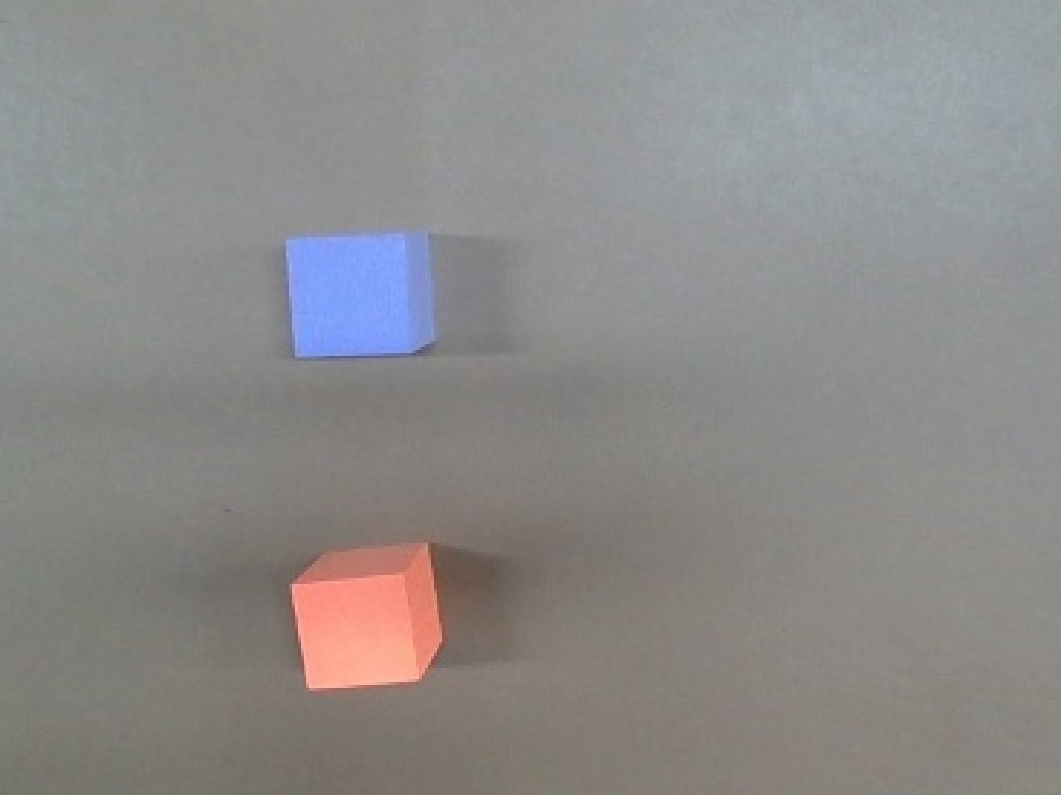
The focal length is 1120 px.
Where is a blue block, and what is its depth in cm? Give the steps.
Position in the image: (362, 302)
Edge pixels: (357, 236), (364, 355)
Apparent span = sqrt((364 - 357)^2 + (355 - 236)^2) = 119 px
Physical span: about 5.9 cm
Distance from the camera = focal length * physical span / apparent span = 1120 * 5.9 / 119 = 55.5 cm
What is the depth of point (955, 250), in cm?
60.2
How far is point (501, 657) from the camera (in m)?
0.663
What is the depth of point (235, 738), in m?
0.683
